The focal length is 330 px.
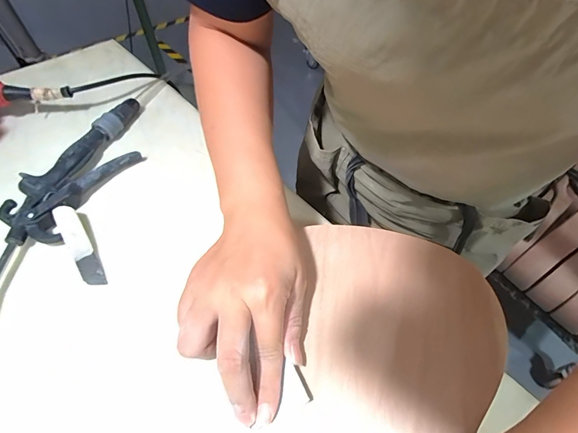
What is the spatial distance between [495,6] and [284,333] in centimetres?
20.9

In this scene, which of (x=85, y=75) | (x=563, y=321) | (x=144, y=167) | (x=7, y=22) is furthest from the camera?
(x=563, y=321)

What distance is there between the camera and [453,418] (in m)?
0.209

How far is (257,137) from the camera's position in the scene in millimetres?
282

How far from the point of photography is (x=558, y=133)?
15.8 cm

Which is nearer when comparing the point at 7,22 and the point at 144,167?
the point at 144,167

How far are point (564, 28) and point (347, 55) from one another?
0.100 meters

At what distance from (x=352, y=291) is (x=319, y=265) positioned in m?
0.035

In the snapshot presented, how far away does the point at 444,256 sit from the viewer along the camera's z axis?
28.3cm

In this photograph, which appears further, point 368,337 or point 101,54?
point 101,54

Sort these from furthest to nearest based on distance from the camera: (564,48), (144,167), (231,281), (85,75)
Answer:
(85,75)
(144,167)
(231,281)
(564,48)

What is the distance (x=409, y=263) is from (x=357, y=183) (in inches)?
6.12

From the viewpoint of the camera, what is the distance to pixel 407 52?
0.162 m

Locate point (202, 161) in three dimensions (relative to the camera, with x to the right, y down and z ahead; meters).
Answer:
(-0.119, -0.078, 0.485)

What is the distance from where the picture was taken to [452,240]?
1.365 ft

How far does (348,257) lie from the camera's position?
0.925ft

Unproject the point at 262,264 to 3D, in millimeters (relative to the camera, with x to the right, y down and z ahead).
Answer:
(-16, 32, 224)

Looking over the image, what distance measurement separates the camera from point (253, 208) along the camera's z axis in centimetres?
25.4

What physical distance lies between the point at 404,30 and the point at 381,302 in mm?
186

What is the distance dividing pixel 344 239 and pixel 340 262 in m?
0.024

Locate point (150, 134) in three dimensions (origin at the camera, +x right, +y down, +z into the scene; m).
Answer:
(-0.187, -0.111, 0.478)

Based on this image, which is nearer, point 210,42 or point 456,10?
point 456,10

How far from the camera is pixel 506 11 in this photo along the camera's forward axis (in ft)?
0.415
